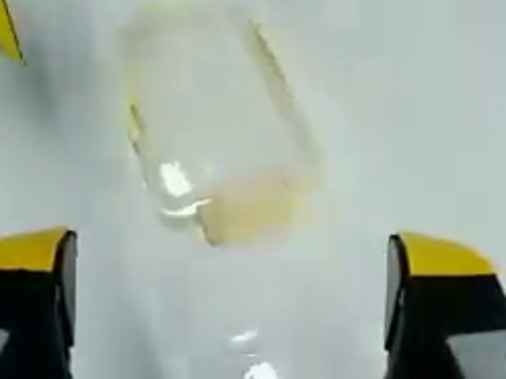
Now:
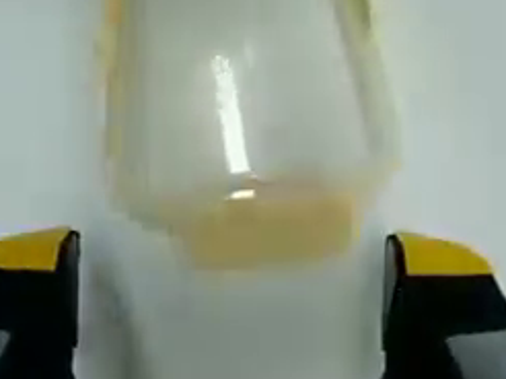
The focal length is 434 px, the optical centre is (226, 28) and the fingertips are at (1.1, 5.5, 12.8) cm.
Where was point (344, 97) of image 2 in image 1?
[284, 138]
